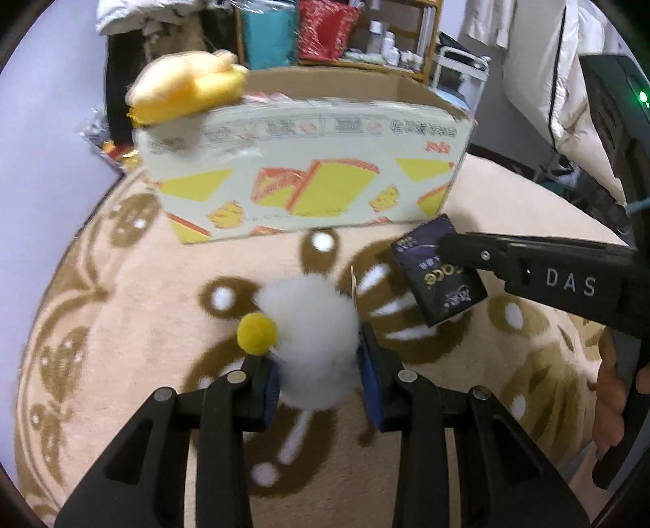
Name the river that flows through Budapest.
The Danube

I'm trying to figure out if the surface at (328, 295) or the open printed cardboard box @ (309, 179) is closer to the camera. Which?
The surface at (328, 295).

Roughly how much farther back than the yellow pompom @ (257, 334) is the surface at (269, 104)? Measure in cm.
3.0 centimetres.

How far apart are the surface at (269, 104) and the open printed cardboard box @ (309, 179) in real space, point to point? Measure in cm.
6.2 centimetres.

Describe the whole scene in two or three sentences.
Black gripper jaws are closing around a fluffy white object with a yellow pompom, above a round surface covered in a beige and brown patterned cloth. Behind it are a printed cardboard box with a yellow soft-looking item on its edge and a small dark packet. A hand is partly visible at the right, and shelves with assorted household items stand in the background.

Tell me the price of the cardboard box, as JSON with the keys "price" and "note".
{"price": null, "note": "The price can't be told from the photo."}

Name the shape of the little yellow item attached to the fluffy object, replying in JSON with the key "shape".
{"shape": "round"}

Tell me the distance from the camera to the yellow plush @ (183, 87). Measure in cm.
8.4 centimetres.

